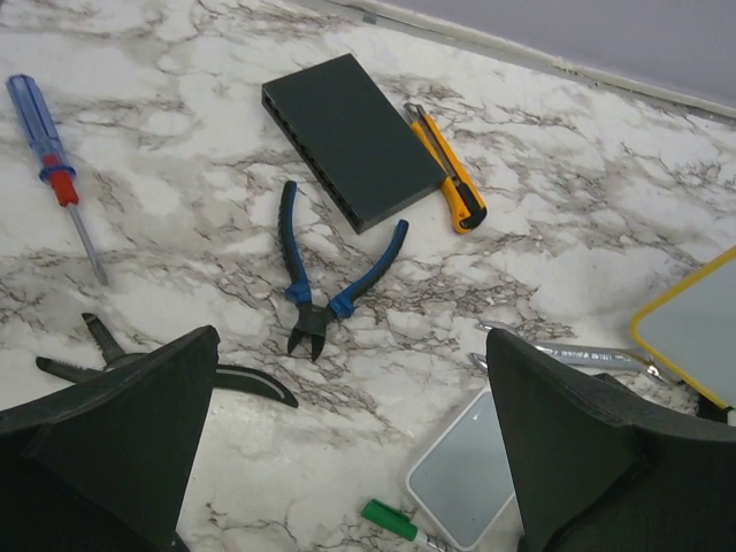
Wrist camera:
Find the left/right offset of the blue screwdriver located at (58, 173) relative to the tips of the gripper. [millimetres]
left by 228 mm

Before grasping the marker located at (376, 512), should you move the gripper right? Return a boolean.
true

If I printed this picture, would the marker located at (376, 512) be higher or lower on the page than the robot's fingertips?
lower

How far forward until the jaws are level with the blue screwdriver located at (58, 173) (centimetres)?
19.5 cm

